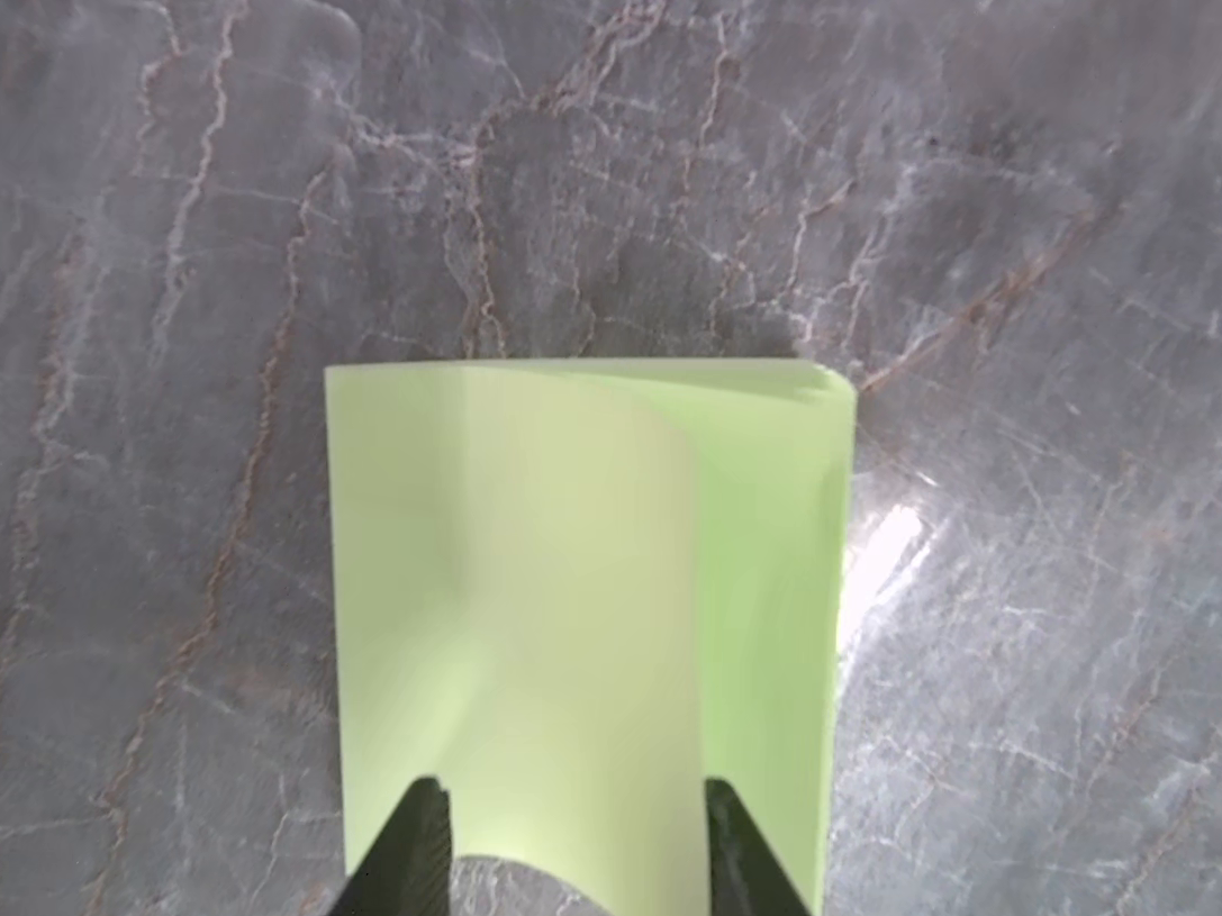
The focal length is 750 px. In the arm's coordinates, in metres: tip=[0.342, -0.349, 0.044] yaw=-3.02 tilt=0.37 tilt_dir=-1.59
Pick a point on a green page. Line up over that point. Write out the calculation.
Green page: at (537, 606)
Spot straight below the gripper: (549, 700)
Gap right in the image ~ -0.001 m
Gap up in the image ~ 0.015 m
Image right, in the arm's axes = (cos(yaw), sin(yaw)) = (cos(-3.02), sin(-3.02)) = (-0.993, -0.121)
Image up, in the arm's axes = (-sin(yaw), cos(yaw)) = (0.121, -0.993)
Move = gap right * image right + gap up * image up = -0.001 * (-0.993, -0.121) + 0.015 * (0.121, -0.993) = (0.003, -0.015) m
Target = tip + move = (0.342, -0.349) + (0.003, -0.015) = (0.345, -0.364) m
Distance to move = sqrt(0.003**2 + (-0.015)**2) = 0.015 m
Already lined up (within 0.02 m)? 0.015 < 0.02, so yes
